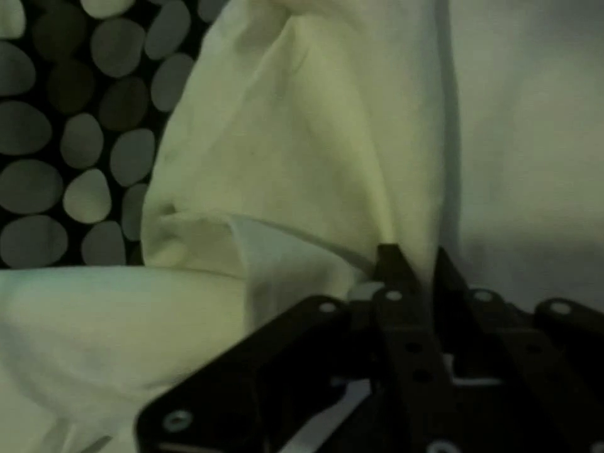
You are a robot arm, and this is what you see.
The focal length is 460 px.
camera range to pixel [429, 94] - 15.3 cm
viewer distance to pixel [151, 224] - 18.4 cm
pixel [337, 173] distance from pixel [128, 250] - 11.9 cm
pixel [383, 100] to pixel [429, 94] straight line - 1.5 cm
